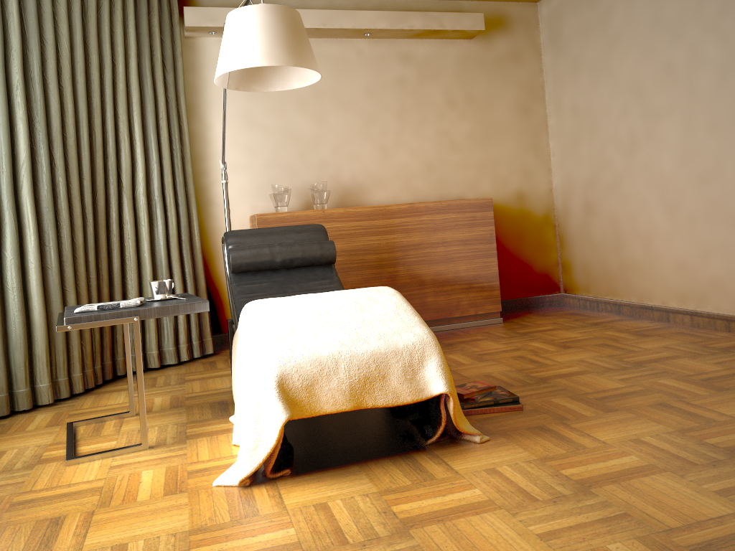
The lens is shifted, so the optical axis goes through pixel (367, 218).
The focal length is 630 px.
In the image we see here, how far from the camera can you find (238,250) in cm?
327

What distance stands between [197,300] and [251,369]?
0.46m

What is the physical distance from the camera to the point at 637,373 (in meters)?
2.86

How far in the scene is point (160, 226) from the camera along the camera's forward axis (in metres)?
3.88

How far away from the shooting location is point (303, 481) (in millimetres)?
1930

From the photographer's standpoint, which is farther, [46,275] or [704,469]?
[46,275]

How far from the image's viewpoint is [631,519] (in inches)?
60.3

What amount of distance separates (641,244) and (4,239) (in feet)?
12.3

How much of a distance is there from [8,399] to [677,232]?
3793 mm

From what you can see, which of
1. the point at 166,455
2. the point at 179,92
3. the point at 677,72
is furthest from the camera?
the point at 179,92

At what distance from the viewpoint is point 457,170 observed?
16.2ft

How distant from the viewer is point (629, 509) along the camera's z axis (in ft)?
5.20

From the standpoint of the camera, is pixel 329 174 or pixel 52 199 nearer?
pixel 52 199

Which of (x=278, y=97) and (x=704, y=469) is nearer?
(x=704, y=469)

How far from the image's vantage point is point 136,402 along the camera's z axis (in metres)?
3.06

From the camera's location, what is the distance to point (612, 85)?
439 cm

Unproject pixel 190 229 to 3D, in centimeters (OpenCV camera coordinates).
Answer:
(-115, 7, 411)

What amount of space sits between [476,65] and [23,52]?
3.19m

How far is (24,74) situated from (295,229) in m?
1.59

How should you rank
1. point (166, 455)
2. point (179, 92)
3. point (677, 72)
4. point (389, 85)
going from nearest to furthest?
point (166, 455) < point (677, 72) < point (179, 92) < point (389, 85)

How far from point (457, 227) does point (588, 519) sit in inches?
116

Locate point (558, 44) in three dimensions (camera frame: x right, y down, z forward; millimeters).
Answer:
(1491, -1359, 4960)

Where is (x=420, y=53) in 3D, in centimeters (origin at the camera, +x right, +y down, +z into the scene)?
(41, -127, 487)
